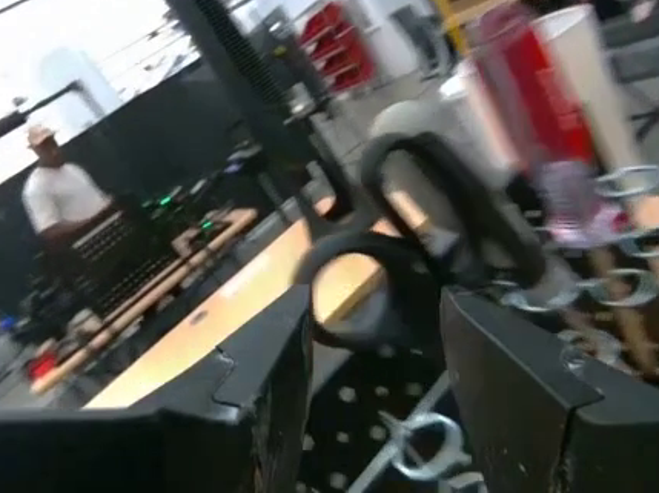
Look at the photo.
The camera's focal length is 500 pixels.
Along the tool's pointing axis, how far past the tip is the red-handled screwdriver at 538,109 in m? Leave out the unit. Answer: 0.107
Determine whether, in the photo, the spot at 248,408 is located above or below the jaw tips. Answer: below
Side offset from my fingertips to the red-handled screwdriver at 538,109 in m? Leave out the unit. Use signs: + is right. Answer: 0.069
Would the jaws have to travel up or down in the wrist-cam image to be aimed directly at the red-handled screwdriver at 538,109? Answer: up
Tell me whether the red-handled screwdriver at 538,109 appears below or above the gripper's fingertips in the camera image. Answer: above
